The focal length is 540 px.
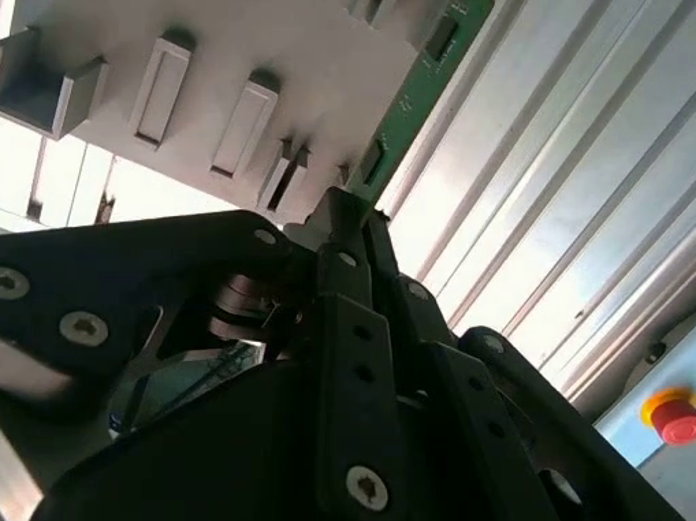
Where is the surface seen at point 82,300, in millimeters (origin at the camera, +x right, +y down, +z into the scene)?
(-39, 6, 76)

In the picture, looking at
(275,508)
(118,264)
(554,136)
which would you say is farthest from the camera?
(554,136)

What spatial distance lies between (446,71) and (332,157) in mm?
157

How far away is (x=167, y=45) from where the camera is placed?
0.26 m

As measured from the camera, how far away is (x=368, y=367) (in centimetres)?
8.7

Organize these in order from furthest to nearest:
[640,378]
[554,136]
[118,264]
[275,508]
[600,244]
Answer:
[640,378], [600,244], [554,136], [118,264], [275,508]

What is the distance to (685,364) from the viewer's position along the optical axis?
1.173ft

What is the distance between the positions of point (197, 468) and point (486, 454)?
0.04 meters

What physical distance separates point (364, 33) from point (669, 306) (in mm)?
278

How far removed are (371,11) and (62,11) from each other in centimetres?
15.1

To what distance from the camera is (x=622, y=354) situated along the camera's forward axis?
401mm

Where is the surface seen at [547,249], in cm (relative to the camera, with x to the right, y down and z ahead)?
(12.6, -0.7, 35.1)

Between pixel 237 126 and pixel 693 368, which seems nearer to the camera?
pixel 237 126

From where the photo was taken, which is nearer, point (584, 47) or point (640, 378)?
point (584, 47)

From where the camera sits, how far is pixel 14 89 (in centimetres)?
25.1

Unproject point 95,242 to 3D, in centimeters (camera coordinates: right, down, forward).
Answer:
(-4.2, -0.3, 8.8)

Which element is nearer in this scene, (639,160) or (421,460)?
(421,460)

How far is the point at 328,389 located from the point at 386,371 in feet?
0.04

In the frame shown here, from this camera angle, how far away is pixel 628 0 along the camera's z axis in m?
0.28

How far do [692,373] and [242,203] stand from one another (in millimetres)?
306

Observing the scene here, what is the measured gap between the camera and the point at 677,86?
0.30 metres

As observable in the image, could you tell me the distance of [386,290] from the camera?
13.1 cm

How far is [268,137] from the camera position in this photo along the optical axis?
0.29 meters
